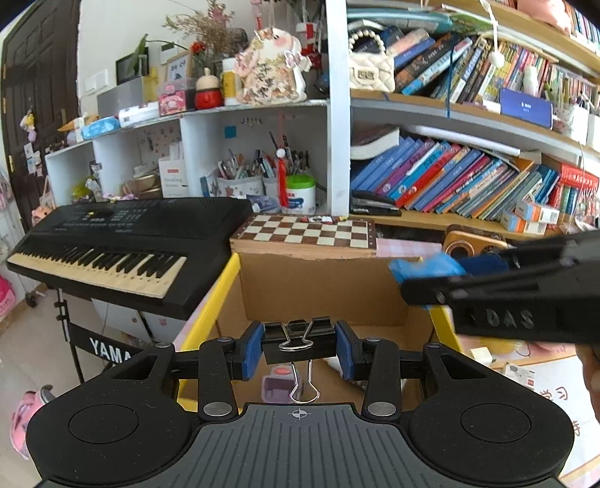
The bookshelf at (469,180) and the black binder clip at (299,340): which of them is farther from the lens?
The bookshelf.
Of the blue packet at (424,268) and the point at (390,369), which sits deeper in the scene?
The blue packet at (424,268).
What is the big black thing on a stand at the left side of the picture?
A Yamaha electronic keyboard
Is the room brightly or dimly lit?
Brightly lit
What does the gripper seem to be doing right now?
It seems to be holding a black binder clip over an open box.
